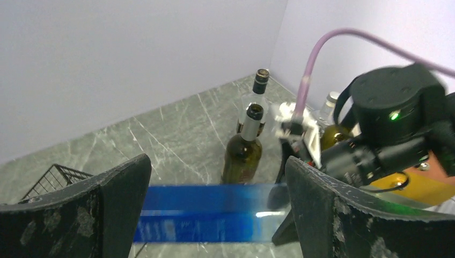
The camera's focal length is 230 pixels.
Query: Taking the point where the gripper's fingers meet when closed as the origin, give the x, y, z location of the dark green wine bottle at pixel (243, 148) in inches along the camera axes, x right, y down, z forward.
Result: 1.5, 0.6, 11.7
